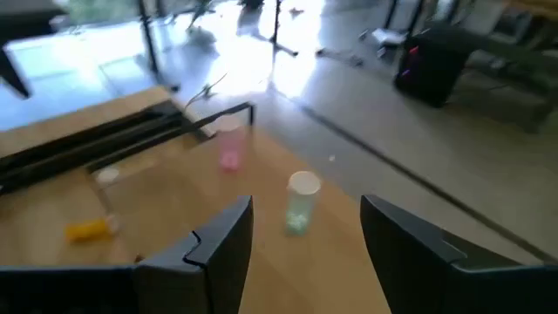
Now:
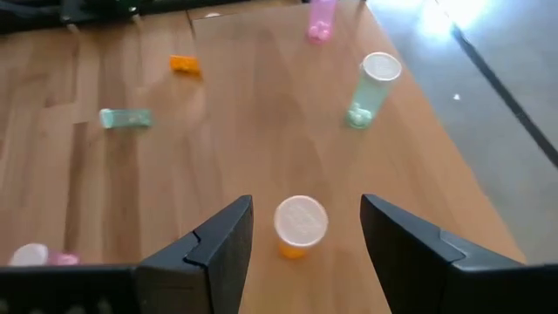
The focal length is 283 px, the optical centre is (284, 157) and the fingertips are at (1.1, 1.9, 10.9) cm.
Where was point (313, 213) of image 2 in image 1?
out of view
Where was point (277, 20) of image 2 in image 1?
[188, 162]
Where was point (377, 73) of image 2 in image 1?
[304, 189]
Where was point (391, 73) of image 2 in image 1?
[314, 186]
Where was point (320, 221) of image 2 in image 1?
out of view
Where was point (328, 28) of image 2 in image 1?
[236, 156]
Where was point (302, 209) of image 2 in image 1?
out of view
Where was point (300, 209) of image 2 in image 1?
out of view
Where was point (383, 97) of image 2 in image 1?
[312, 203]
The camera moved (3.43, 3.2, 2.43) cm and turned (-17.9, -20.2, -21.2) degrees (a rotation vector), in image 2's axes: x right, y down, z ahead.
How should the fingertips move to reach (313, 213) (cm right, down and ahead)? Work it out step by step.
Match in image 1: out of view, so can't triangulate
Estimated depth ≈ 14.5 cm
Right of the camera = (x - centre x) * depth / focal length = (313 - 284) * 14.5 / 283 = 1.5 cm
Down from the camera = (y - centre y) * depth / focal length = (213 - 157) * 14.5 / 283 = 2.9 cm
From the fingertips = (right, down, depth) - fingertips = (1.5, 2.9, 14.5) - (1.1, 1.9, 10.9) = (0.4, 1.0, 3.6) cm
Is that point where the fingertips would close? no
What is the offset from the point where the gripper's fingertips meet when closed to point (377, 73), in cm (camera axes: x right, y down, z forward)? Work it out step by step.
Match in image 1: (304, 189)
Lens distortion: small
Corrected for the turn = (304, 189) rotated by (17.9, 20.2, 21.2) degrees = (413, 125)
Shift in y = 125 - 73 = 52 px
Pixels from centre = 125 - 157 = -32 px
Depth = (focal length * move down - pixels from centre * move ahead) / shift = (283 * 3.2 - (-32) * 2.43) / 52 = (905.6 - (-77.76)) / 52 = 983.36 / 52 = 18.9 cm
Right of the camera = (x - centre x) * depth / focal length = (377 - 284) * 18.9 / 283 = 6.2 cm
Down from the camera = (y - centre y) * depth / focal length = (73 - 157) * 18.9 / 283 = -5.6 cm
From the fingertips = (right, down, depth) - fingertips = (6.2, -5.6, 18.9) - (1.1, 1.9, 10.9) = (5.1, -7.5, 8.0) cm
Is that point where the fingertips would close? no
